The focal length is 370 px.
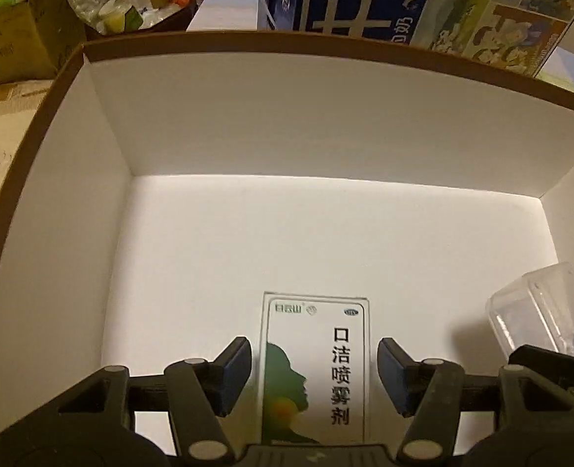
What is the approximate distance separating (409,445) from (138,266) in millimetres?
203

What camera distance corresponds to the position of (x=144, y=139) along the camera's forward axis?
0.216 metres

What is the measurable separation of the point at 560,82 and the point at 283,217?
446 millimetres

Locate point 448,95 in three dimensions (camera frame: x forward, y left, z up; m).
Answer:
(0.180, -0.088, 0.079)

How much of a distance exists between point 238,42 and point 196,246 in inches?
4.99

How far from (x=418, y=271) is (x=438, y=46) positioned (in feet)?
0.587

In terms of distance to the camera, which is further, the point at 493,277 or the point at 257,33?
the point at 493,277

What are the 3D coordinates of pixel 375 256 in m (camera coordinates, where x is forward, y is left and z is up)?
(0.233, -0.057, -0.015)

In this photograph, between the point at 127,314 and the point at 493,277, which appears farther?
the point at 493,277

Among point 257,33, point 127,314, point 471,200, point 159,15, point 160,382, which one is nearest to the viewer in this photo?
point 160,382

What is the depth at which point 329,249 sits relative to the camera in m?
0.234

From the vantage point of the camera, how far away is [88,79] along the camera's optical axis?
6.42 inches

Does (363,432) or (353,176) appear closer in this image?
(363,432)

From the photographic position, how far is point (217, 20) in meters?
0.352

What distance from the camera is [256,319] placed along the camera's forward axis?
0.210 meters

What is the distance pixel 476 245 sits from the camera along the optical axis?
24.2cm

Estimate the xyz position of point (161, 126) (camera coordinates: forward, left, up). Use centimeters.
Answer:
(20.6, 7.6, 6.5)

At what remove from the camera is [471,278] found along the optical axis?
230 millimetres

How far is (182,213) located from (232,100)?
8.6 cm

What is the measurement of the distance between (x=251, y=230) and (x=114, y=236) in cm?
9.2

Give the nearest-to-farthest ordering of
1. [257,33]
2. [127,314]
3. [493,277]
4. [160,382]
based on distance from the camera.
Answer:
[160,382] < [257,33] < [127,314] < [493,277]

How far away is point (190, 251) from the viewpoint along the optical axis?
8.98 inches

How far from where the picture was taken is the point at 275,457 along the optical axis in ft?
0.185
